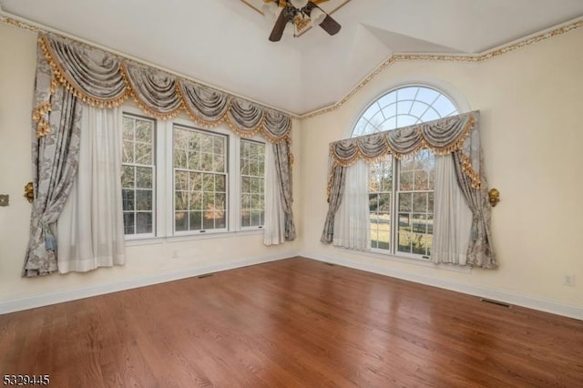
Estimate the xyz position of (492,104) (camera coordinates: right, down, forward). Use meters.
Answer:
(2.66, -1.19, 3.26)

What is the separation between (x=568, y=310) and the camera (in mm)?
2744

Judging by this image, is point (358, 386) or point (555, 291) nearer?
point (358, 386)

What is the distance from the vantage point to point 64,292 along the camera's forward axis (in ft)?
9.79

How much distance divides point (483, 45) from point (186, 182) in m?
4.70

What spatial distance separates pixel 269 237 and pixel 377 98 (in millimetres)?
3370

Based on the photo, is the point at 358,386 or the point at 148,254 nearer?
the point at 358,386

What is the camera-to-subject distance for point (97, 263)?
10.4 feet

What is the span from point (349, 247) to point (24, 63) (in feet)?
17.1

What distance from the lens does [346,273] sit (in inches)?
171

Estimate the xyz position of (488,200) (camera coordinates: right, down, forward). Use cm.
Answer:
(261, 9, 326)

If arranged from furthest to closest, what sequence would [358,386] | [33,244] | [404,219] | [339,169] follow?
[339,169] → [404,219] → [33,244] → [358,386]

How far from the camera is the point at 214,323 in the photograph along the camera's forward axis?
253 centimetres

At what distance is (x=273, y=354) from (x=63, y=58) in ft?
12.9

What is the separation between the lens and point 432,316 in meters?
2.73

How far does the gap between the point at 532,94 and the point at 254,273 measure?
460cm

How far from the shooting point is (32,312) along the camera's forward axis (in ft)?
8.84

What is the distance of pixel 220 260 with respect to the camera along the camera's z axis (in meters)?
4.46

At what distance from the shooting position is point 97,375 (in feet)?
5.78

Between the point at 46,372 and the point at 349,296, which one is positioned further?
the point at 349,296

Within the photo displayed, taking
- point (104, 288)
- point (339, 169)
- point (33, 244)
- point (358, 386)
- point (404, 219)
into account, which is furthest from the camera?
point (339, 169)

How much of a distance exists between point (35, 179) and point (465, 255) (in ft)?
17.7

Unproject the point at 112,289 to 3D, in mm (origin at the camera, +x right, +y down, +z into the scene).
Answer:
(-2409, 1281, 3312)
